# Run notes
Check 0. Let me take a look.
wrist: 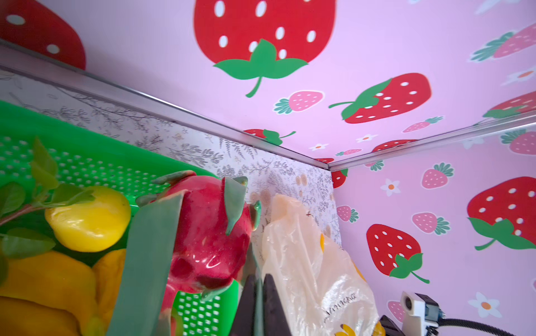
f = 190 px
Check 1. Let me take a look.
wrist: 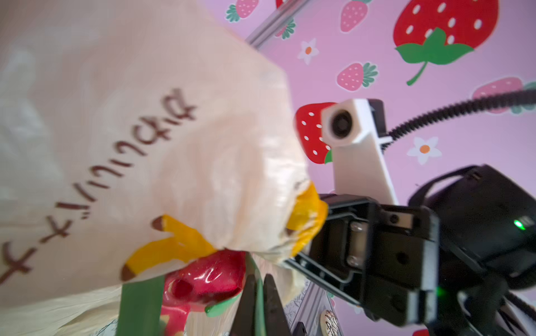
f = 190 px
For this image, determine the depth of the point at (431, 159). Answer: 44.5 cm
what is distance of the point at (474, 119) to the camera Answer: 40.0 cm
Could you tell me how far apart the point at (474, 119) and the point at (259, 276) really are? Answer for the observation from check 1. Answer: 57.6 cm
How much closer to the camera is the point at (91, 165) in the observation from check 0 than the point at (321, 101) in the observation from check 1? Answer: 39.0 cm
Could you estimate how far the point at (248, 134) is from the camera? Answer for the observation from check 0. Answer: 47.1 cm
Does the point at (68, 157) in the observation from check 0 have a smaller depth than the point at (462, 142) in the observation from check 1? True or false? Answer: True
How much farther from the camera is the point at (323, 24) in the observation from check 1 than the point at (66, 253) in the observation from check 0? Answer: 33.6 cm
